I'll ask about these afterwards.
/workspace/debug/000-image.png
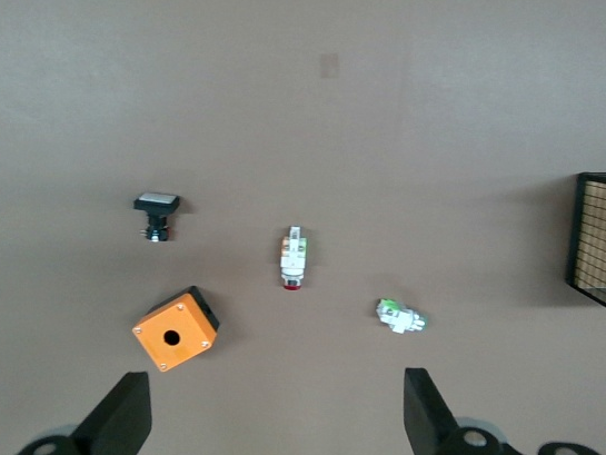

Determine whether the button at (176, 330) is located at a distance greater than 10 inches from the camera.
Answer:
yes
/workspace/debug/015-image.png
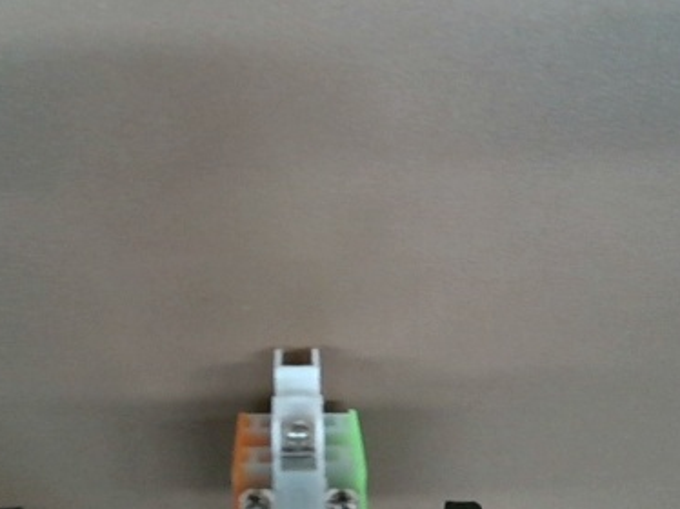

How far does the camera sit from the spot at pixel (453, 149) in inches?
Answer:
6.3 inches
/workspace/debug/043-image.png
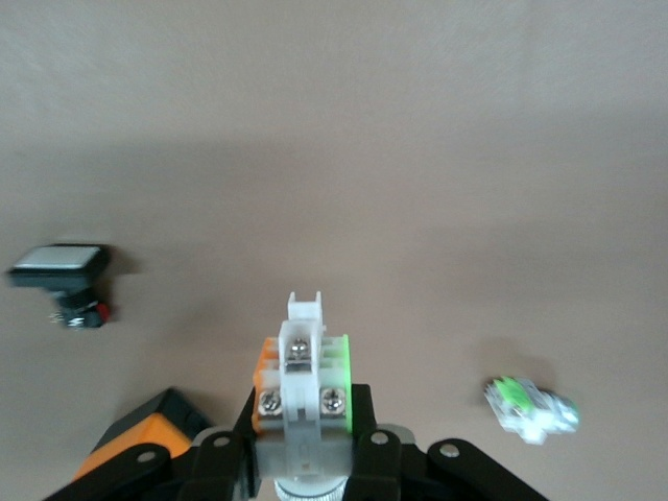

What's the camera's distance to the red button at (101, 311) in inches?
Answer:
11.5 inches
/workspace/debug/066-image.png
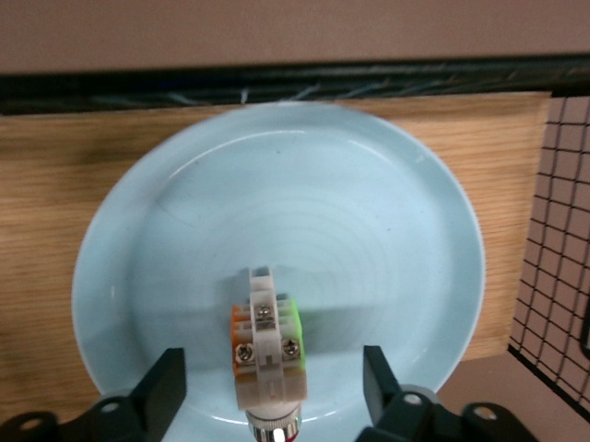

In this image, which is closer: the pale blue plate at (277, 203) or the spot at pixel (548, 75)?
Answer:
the spot at pixel (548, 75)
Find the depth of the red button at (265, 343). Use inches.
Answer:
5.6 inches
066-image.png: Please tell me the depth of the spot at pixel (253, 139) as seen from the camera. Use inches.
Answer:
6.0 inches
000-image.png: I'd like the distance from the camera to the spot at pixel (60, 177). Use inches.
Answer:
22.4 inches
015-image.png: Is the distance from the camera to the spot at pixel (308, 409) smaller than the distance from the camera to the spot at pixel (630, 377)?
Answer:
yes
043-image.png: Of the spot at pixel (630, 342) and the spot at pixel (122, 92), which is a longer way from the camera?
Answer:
the spot at pixel (630, 342)
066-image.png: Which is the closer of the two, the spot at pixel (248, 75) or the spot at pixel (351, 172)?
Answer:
the spot at pixel (248, 75)
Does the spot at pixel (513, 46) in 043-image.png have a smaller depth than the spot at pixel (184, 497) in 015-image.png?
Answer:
no
